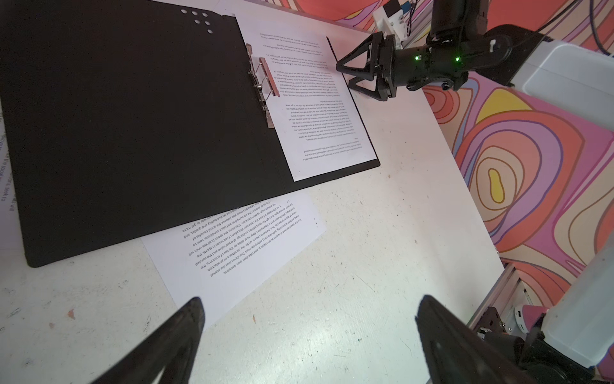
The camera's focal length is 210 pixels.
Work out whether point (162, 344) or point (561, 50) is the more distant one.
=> Point (561, 50), it's more distant.
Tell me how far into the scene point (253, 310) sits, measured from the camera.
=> It's about 258 mm away.
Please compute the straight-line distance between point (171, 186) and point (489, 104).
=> ~774 mm
